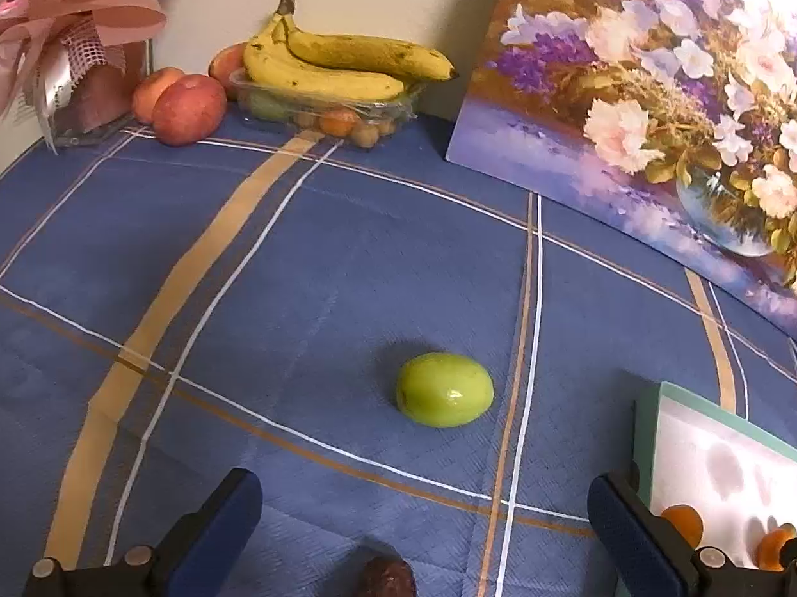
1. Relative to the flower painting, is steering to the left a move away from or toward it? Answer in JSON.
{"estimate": "away from"}
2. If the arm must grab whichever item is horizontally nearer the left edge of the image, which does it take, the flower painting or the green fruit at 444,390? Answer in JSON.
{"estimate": "the green fruit"}
